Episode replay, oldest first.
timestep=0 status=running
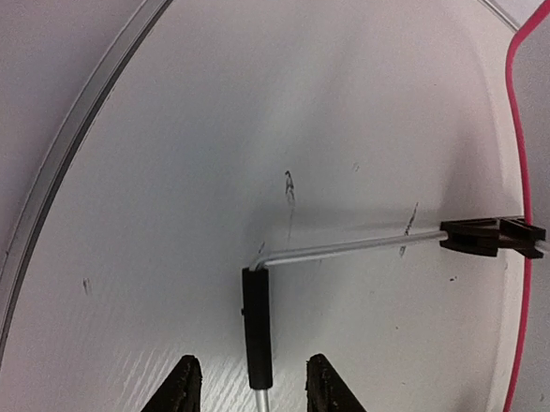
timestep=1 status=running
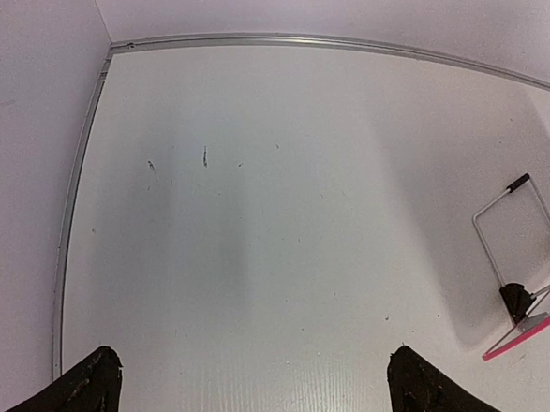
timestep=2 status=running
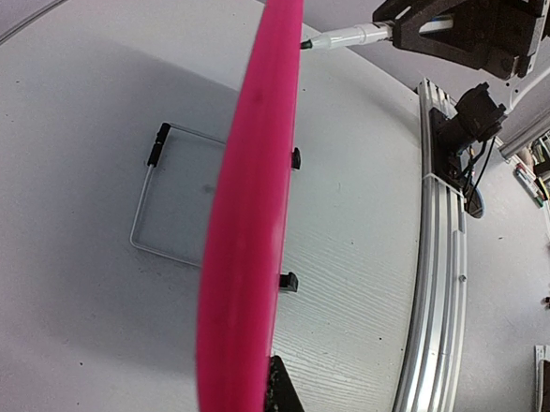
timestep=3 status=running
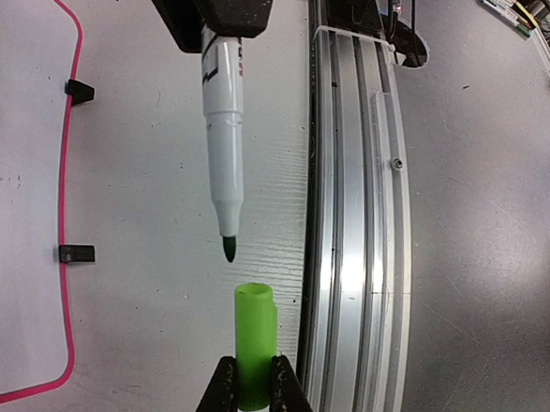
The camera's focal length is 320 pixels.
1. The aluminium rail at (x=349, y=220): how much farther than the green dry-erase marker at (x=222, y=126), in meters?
0.203 m
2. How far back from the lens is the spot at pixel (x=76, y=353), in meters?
0.207 m
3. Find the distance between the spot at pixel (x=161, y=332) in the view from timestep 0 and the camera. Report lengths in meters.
0.124 m
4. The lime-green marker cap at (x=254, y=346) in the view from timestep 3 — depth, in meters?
0.084 m
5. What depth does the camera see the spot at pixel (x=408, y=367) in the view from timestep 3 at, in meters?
0.245 m
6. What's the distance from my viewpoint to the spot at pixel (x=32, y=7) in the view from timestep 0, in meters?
0.119 m
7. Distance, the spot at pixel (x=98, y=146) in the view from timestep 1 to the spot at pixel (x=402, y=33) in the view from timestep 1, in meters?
0.490 m
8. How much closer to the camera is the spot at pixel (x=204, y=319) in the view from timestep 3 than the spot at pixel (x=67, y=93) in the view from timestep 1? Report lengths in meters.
0.084 m
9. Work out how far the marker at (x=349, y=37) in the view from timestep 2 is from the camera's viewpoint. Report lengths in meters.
0.126 m
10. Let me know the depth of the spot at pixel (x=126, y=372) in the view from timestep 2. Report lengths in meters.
0.232 m
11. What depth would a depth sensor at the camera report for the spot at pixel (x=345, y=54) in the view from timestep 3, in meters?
0.328 m
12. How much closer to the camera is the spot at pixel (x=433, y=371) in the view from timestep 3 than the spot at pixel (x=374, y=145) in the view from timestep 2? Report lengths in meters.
0.245 m
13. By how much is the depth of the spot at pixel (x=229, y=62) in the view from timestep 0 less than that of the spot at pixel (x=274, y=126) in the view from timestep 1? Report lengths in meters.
0.236 m
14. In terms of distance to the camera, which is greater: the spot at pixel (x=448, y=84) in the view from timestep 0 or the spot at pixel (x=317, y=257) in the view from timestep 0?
the spot at pixel (x=448, y=84) in the view from timestep 0
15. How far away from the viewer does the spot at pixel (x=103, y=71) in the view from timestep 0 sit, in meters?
0.126 m
